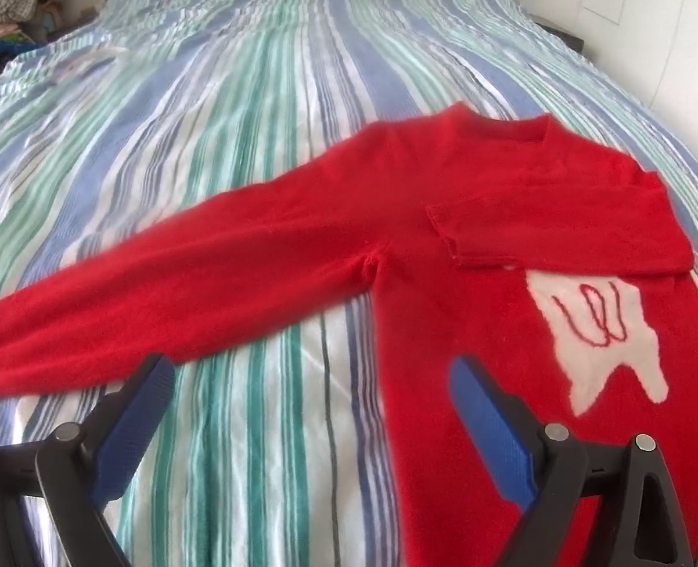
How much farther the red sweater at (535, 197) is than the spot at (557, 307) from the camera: 0.062 meters.
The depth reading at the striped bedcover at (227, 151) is 0.297 meters.
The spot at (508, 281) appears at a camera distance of 0.235 meters.
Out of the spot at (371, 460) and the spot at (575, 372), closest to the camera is the spot at (371, 460).
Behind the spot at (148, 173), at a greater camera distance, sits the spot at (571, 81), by 0.275 meters.
